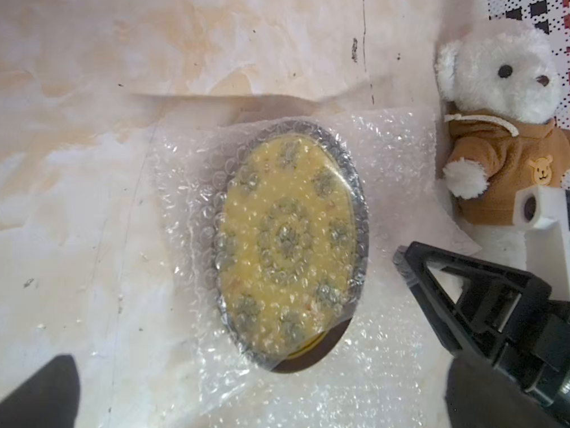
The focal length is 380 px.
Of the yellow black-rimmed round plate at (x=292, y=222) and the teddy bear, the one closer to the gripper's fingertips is the yellow black-rimmed round plate.
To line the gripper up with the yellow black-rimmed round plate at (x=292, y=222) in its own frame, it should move 22 mm right and 71 mm down.
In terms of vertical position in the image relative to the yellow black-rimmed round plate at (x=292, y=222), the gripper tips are further down.
